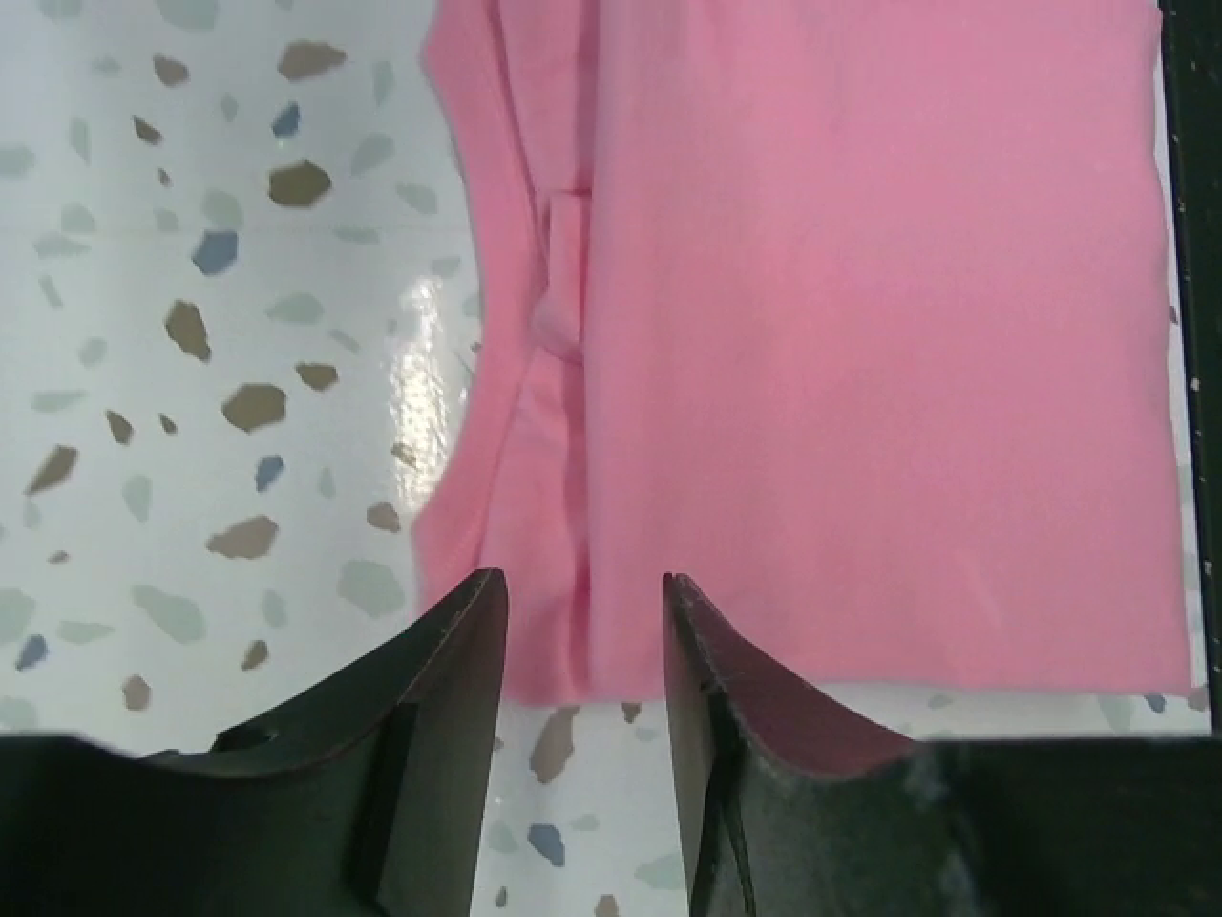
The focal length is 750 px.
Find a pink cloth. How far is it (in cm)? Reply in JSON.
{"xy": [825, 256], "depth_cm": 22.2}
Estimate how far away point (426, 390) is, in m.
0.235
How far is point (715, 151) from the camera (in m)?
0.222
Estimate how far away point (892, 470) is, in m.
0.217
